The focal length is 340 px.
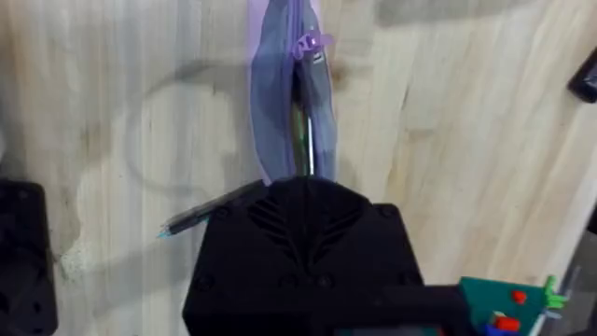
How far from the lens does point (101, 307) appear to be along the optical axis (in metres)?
0.420

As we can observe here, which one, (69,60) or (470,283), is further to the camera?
(470,283)

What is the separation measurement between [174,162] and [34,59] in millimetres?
159

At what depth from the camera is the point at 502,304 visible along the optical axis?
1.661 ft

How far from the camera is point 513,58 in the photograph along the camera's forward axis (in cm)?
39.2

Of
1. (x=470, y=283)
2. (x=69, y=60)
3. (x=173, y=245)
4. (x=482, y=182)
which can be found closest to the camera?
(x=69, y=60)

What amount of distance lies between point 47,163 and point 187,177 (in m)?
0.142

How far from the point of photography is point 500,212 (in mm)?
458

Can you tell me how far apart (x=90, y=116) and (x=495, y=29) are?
1.450ft

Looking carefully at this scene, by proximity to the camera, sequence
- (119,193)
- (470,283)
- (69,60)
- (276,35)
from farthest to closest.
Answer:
(470,283)
(119,193)
(69,60)
(276,35)

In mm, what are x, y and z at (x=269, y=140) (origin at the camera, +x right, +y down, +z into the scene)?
(-29, -20, 300)

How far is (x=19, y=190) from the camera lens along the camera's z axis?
1.150 ft

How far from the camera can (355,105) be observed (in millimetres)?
383

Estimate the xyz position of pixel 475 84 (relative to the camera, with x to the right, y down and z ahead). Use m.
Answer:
(0.200, -0.091, 0.395)

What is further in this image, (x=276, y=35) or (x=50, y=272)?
(x=50, y=272)

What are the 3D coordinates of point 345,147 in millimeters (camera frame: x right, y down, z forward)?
(50, -18, 397)

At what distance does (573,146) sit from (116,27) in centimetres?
55.1

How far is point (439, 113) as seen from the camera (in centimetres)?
40.0

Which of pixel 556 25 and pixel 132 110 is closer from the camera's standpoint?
pixel 132 110

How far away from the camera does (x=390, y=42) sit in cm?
36.6

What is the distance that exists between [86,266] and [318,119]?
0.330 metres

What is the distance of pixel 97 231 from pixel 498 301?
21.64 inches

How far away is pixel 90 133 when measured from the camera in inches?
13.86
